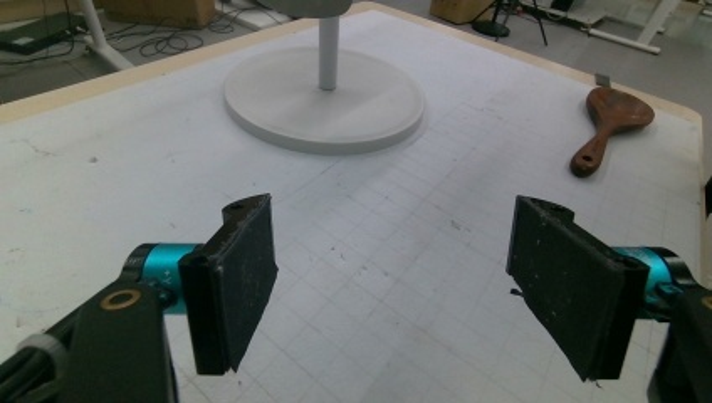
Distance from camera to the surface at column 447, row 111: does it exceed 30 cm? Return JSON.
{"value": true}
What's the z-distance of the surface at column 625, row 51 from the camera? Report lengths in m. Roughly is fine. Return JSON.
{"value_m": 2.60}
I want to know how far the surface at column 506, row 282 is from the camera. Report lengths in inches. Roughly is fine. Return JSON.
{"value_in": 9}
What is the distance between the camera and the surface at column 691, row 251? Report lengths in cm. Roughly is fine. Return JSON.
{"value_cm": 28}
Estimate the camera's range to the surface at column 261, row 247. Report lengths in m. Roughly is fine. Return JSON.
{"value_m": 0.09}
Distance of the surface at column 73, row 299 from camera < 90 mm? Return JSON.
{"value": false}
